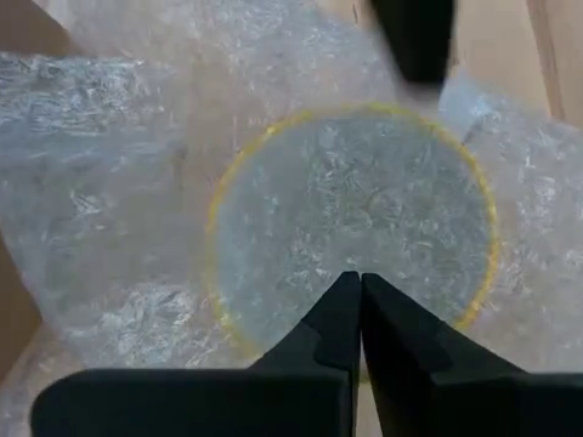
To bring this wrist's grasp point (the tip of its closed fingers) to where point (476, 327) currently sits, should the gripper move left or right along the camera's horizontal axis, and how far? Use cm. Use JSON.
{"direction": "right", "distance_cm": 8.7}

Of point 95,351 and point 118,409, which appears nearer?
point 118,409

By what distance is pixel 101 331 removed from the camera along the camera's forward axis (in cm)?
25.1

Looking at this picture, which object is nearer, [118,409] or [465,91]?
[118,409]

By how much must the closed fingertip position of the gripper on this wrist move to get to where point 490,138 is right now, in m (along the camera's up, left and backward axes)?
(0.072, -0.111, -0.140)

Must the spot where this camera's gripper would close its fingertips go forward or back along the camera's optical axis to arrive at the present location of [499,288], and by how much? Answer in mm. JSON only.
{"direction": "forward", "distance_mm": 115}

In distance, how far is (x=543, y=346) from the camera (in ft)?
0.697

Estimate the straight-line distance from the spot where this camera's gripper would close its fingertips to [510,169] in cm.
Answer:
18.8

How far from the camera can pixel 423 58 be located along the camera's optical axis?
3.03 inches

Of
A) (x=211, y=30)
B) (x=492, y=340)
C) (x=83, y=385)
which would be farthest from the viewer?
(x=211, y=30)

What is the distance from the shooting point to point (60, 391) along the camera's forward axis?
35mm

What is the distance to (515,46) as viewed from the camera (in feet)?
0.838

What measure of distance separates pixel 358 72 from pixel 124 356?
0.769ft

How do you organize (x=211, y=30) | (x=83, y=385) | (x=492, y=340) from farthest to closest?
1. (x=211, y=30)
2. (x=492, y=340)
3. (x=83, y=385)

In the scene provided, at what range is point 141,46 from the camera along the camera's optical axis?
0.314 meters

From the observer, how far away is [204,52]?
0.995ft

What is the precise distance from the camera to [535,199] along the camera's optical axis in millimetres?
234

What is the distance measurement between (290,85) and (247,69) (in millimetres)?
37

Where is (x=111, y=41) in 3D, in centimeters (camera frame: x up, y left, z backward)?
(13.9, 14.1, -32.1)

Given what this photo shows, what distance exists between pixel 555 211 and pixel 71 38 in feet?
1.108

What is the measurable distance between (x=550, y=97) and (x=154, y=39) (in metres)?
0.290

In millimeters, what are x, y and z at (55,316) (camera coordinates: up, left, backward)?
(-61, 147, -257)

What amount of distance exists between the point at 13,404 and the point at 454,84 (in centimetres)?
34.4

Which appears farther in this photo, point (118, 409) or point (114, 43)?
point (114, 43)

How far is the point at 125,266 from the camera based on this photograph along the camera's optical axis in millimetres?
266

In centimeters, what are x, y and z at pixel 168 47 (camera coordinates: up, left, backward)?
(13.1, 9.4, -31.1)

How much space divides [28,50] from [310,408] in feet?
0.961
